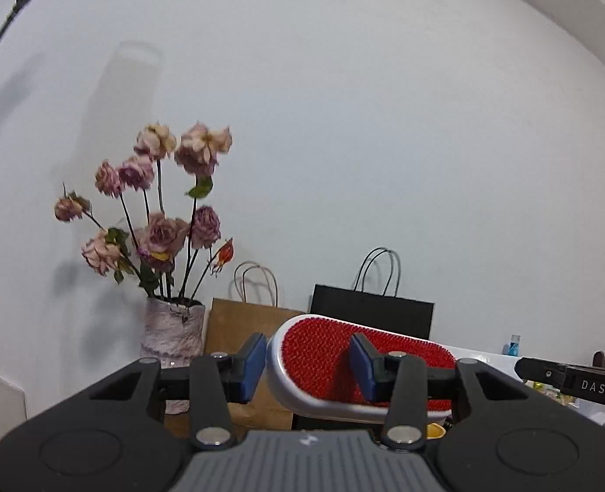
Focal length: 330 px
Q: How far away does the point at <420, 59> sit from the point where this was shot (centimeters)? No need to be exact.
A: 83 cm.
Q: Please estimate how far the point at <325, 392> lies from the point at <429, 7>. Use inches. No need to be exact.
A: 50 in.
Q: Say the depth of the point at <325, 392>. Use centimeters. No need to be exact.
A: 13 cm.
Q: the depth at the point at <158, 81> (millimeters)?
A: 741 mm.
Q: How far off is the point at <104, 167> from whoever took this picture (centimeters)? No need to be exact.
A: 53 cm.
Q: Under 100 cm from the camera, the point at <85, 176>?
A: Yes.
